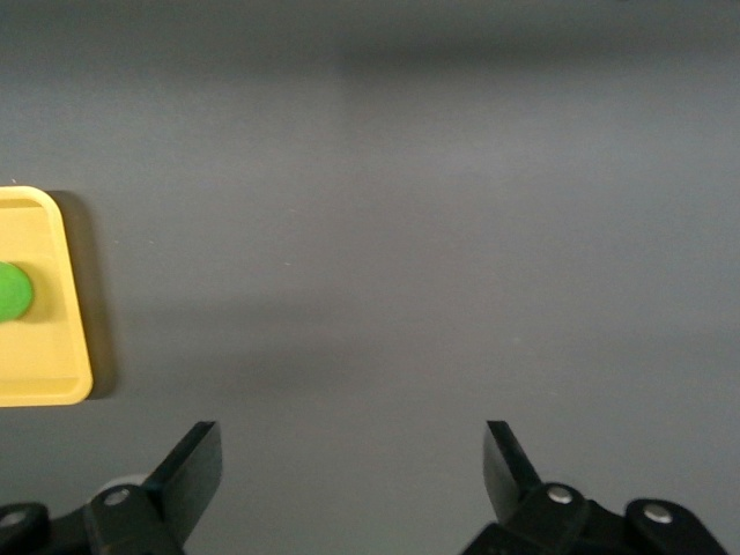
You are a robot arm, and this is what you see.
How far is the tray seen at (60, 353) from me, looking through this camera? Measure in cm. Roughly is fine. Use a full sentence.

In camera coordinates, the tray seen at (60, 353) has a depth of 56 centimeters.

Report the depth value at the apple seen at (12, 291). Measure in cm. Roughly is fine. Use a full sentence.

From the viewpoint of this photo, the apple seen at (12, 291) is 52 centimeters away.

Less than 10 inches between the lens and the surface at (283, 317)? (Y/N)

N

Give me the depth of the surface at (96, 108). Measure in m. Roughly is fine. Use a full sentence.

The z-distance from the camera to the surface at (96, 108) is 0.51 meters.

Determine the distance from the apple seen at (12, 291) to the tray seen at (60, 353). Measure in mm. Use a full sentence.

The distance of the apple seen at (12, 291) from the tray seen at (60, 353) is about 95 millimeters.

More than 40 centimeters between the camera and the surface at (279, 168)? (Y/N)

Y

